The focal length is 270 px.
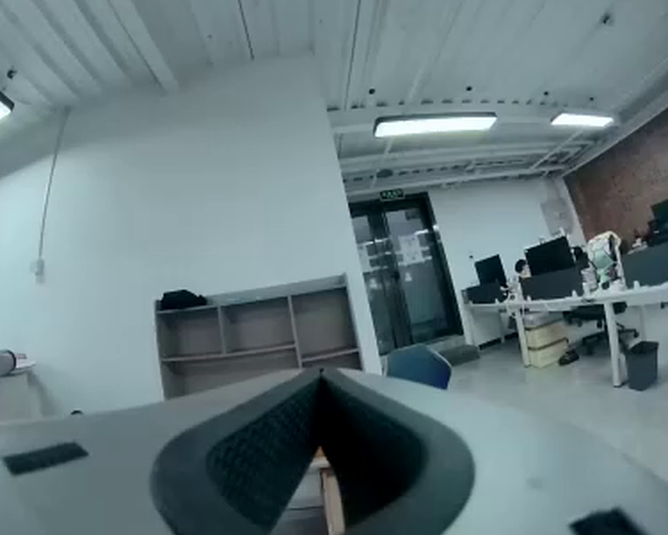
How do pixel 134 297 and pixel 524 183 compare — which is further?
pixel 524 183

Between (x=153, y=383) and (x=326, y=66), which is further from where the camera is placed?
(x=326, y=66)

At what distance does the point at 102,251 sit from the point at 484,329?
4.666 m

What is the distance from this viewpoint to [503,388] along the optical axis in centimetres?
240.1

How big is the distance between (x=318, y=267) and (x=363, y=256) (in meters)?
2.866

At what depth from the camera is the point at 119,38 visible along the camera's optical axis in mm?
1007

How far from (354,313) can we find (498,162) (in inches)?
163.13

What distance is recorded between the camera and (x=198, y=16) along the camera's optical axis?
3.502 ft

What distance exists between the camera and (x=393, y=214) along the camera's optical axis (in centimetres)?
421.7

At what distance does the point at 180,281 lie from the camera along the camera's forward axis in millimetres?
1225

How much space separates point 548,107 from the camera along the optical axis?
2464mm

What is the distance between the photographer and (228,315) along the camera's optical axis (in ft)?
3.850

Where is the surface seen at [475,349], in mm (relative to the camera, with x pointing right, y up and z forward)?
(2070, -1236, 3700)

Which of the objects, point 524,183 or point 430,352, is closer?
point 430,352

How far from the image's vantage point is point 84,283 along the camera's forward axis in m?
1.177

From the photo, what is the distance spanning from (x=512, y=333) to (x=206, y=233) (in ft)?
15.166

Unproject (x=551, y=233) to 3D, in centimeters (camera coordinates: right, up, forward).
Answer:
(403.2, 51.2, 419.2)

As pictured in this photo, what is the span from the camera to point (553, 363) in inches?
98.09

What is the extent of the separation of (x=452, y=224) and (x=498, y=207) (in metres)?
0.996

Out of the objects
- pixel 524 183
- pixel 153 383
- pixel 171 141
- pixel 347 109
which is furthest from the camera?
pixel 524 183

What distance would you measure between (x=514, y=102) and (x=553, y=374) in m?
2.972

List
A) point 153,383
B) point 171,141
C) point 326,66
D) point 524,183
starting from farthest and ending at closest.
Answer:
point 524,183, point 326,66, point 171,141, point 153,383

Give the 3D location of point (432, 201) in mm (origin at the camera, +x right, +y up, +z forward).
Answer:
(1620, 1047, 4151)
